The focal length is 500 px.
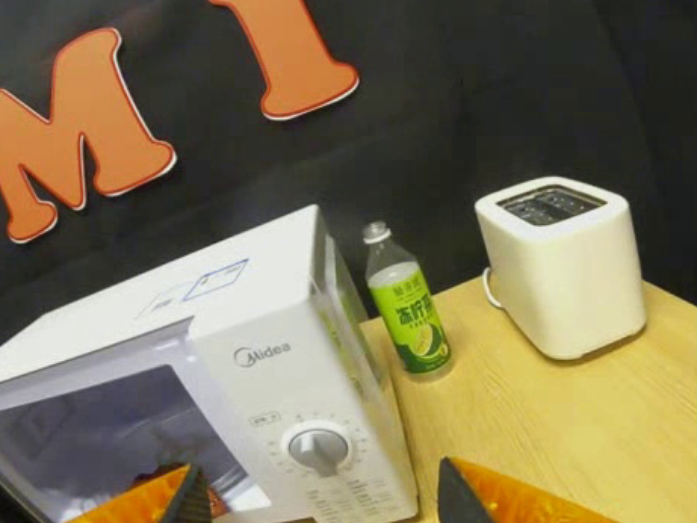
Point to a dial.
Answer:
(319, 448)

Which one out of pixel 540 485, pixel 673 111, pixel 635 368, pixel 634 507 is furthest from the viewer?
pixel 673 111

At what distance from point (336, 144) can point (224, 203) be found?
21.9cm

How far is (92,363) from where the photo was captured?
1.049 ft

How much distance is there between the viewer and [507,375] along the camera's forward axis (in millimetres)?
514

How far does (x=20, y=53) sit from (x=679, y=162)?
1221 mm

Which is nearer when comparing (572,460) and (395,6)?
(572,460)

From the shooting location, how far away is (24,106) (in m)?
0.70

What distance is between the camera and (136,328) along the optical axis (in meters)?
0.33

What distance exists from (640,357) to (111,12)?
974 mm

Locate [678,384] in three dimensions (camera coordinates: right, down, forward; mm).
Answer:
(315, 132, 368)

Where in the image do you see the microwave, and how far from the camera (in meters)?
(247, 381), 0.293 meters

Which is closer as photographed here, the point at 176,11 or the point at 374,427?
the point at 374,427

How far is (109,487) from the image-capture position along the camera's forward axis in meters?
0.45

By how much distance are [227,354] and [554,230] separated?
325mm

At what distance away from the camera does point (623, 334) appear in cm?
45.1

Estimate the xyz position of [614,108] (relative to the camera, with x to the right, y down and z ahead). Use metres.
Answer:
(0.493, -0.313, 0.752)

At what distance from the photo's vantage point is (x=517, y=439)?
1.329 feet

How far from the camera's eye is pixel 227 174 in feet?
2.58
